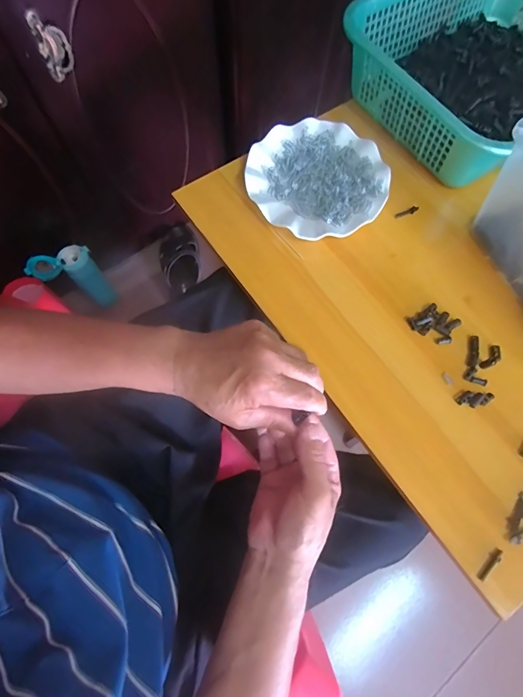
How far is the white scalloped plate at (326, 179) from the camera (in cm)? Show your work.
Endpoints: (243, 176), (391, 176)
True size ≈ 19.5 cm
Size in pixels = 391 − 243 = 148 px
Focal length ≈ 380 px
Depth = focal length × true size ÷ size in pixels = 380 × 19.5 ÷ 148 = 50.1 cm
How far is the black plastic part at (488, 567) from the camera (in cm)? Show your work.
Endpoints: (499, 549), (480, 581)
True size ≈ 3.6 cm
Size in pixels = √((499 − 480)² + (581 − 549)²) = 37 px
Depth = focal length × true size ÷ size in pixels = 380 × 3.6 ÷ 37 = 37.0 cm
